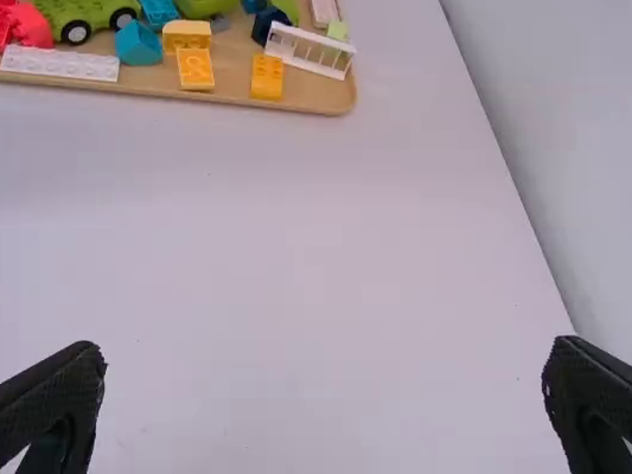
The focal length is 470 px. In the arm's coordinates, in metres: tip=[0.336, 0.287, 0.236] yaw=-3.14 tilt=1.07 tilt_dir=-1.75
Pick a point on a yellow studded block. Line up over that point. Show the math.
Yellow studded block: pixel (267, 83)
Spot straight below the gripper: (205, 462)
Offset right in the picture ≈ 0.014 m
Offset up in the picture ≈ 0.337 m
Picture right, in the arm's axes = (cos(yaw), sin(yaw)) = (cos(-3.14), sin(-3.14)) = (-1.000, -0.002)
Picture up, in the arm's axes = (-sin(yaw), cos(yaw)) = (0.002, -1.000)
Move = offset right * picture right + offset up * picture up = 0.014 * (-1.000, -0.002) + 0.337 * (0.002, -1.000) = (-0.013, -0.337) m
Target = tip + move = (0.336, 0.287) + (-0.013, -0.337) = (0.323, -0.050) m
Distance to move = sqrt((-0.013)^2 + (-0.337)^2) = 0.337 m
Lined up to begin with (within 0.02 m)? 0.337 >= 0.02, so no
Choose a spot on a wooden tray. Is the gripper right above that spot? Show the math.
Wooden tray: pixel (308, 94)
Spot straight below the gripper: (205, 462)
Offset right in the picture ≈ 0.063 m
Offset up in the picture ≈ 0.354 m
Picture right, in the arm's axes = (cos(yaw), sin(yaw)) = (cos(-3.14), sin(-3.14)) = (-1.000, -0.002)
Picture up, in the arm's axes = (-sin(yaw), cos(yaw)) = (0.002, -1.000)
Move = offset right * picture right + offset up * picture up = 0.063 * (-1.000, -0.002) + 0.354 * (0.002, -1.000) = (-0.062, -0.354) m
Target = tip + move = (0.336, 0.287) + (-0.062, -0.354) = (0.274, -0.067) m
Distance to move = sqrt((-0.062)^2 + (-0.354)^2) = 0.359 m
Lined up (within 0.02 m)? 0.359 >= 0.02, so no
